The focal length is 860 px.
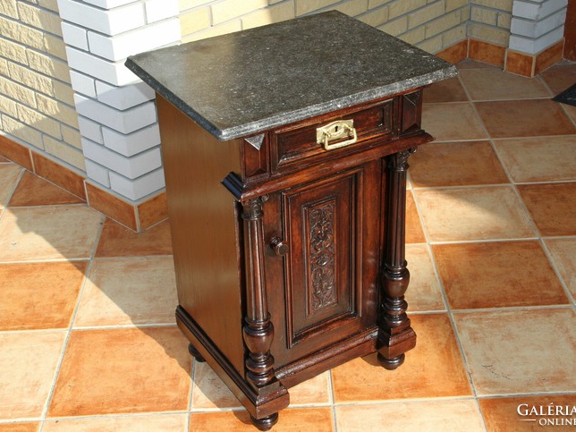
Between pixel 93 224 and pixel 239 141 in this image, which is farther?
pixel 93 224

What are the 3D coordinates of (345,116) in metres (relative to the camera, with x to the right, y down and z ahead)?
(0.14, -0.24, 2.10)

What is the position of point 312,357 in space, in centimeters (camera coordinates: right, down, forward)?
(7, 40, 244)

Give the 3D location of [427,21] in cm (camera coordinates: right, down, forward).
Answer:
(69, -95, 423)

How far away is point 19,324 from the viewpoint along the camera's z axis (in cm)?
283

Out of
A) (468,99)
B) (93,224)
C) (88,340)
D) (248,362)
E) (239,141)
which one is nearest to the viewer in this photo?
(239,141)

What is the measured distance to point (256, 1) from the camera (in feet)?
10.8

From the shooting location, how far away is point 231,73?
2191 millimetres

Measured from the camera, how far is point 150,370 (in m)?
2.61

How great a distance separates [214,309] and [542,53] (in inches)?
105

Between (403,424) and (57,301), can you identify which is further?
(57,301)

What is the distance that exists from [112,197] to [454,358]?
56.9 inches

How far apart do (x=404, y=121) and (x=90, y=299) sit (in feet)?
4.33

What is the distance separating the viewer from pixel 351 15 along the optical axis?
3740 millimetres

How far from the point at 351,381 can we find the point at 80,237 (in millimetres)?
1278

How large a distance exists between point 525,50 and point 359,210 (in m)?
2.41

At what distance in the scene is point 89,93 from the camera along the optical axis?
308 centimetres

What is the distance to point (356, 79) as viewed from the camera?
2.12m

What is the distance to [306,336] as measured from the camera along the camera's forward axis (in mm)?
2394

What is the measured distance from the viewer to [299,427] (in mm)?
2396

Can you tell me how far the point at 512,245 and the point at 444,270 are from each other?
304 millimetres

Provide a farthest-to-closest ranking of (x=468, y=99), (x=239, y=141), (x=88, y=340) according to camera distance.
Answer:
1. (x=468, y=99)
2. (x=88, y=340)
3. (x=239, y=141)

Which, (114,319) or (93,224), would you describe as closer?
(114,319)
